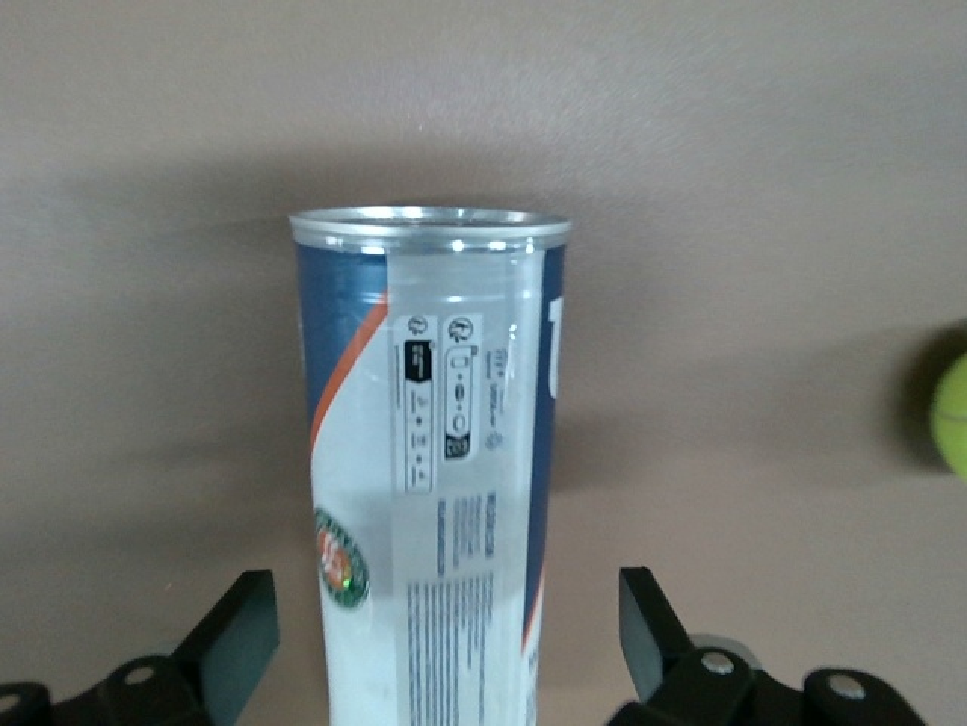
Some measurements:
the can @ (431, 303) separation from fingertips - 0.079 meters
